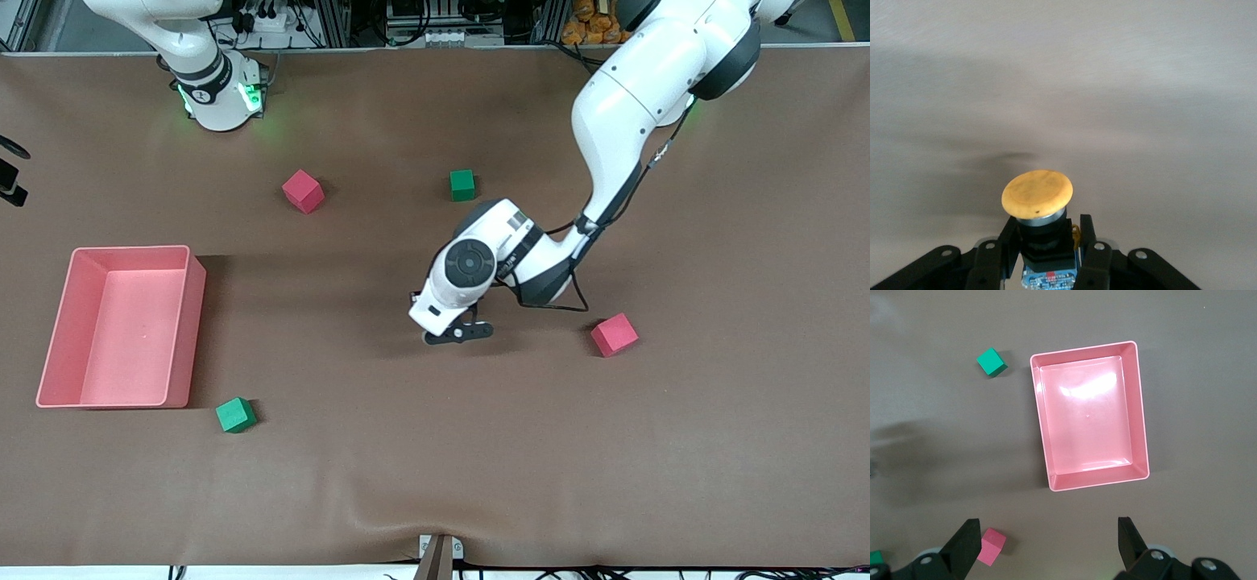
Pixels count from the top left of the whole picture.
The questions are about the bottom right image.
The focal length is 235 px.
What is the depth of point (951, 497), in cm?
66.4
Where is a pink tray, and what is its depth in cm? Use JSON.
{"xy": [1046, 441], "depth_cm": 58.8}
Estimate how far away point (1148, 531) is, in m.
0.680
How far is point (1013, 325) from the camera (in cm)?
60.0
